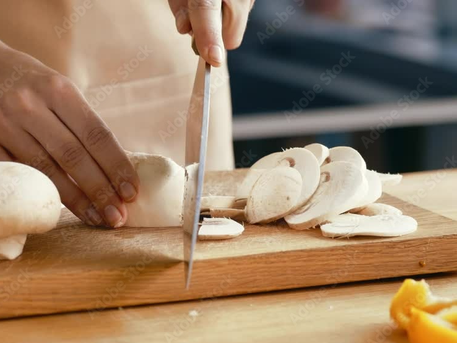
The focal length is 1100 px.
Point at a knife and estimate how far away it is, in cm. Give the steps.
Location: (194, 160)
Endpoints: (187, 288), (193, 39)
Size in pixels = √((193 − 187)² + (288 − 39)²) = 249 px
Physical size ≈ 13.6 cm
Distance from the camera = focal length × physical size / size in pixels = 1100 × 13.6 / 249 = 60.1 cm
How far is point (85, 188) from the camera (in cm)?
67.1
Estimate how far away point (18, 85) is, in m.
0.688
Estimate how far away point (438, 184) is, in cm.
80.7
